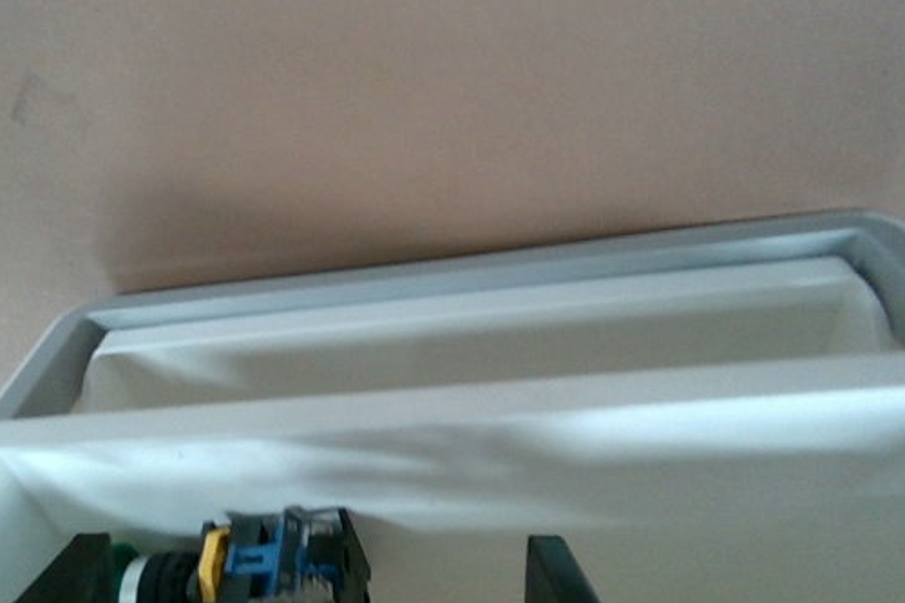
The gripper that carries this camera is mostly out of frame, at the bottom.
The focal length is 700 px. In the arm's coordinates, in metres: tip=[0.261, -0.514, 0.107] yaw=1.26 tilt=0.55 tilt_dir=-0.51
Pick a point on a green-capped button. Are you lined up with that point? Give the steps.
Green-capped button: pixel (259, 591)
Where the gripper would land: (337, 482)
Gap right in the image ≈ -0.019 m
Gap up in the image ≈ -0.022 m
Image right, in the arm's axes = (cos(yaw), sin(yaw)) = (cos(1.26), sin(1.26)) = (0.306, 0.952)
Image up, in the arm's axes = (-sin(yaw), cos(yaw)) = (-0.952, 0.306)
Move = gap right * image right + gap up * image up = -0.019 * (0.306, 0.952) + (-0.022) * (-0.952, 0.306) = (0.015, -0.025) m
Goal = tip + move = (0.261, -0.514) + (0.015, -0.025) = (0.276, -0.539) m
Distance to move = sqrt(0.015^2 + (-0.025)^2) = 0.029 m
Lined up (within 0.02 m)? 0.029 >= 0.02, so no
